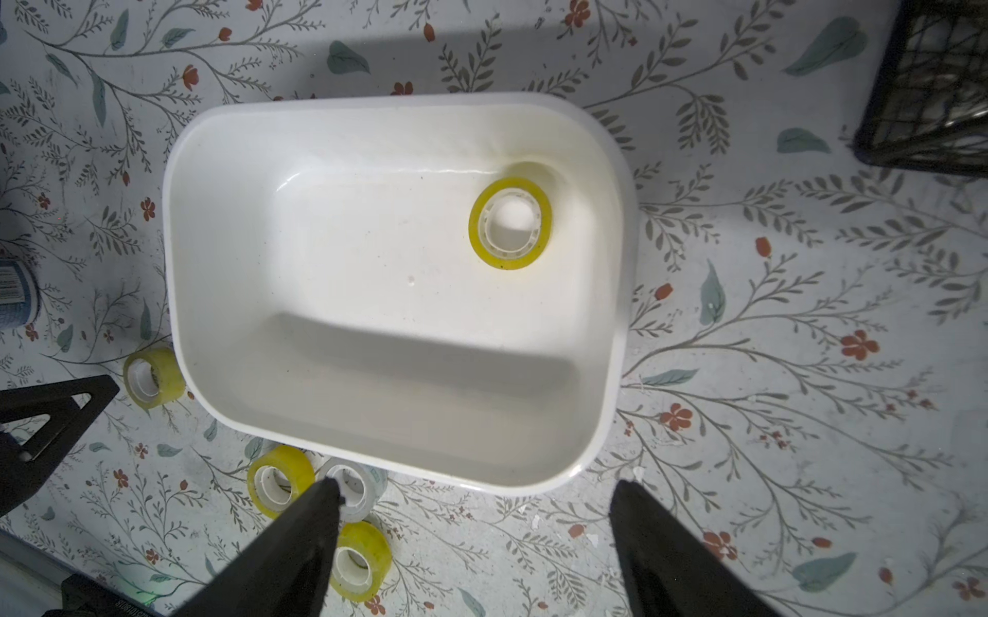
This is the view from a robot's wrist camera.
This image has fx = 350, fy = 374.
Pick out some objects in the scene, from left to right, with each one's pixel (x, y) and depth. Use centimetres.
- yellow tape roll: [153, 378]; 29.9 cm
- yellow tape roll: [270, 499]; 27.1 cm
- white plastic tub: [329, 292]; 24.3 cm
- clear tape roll: [361, 486]; 25.1 cm
- yellow tape roll: [363, 559]; 25.9 cm
- yellow tape roll: [510, 222]; 20.1 cm

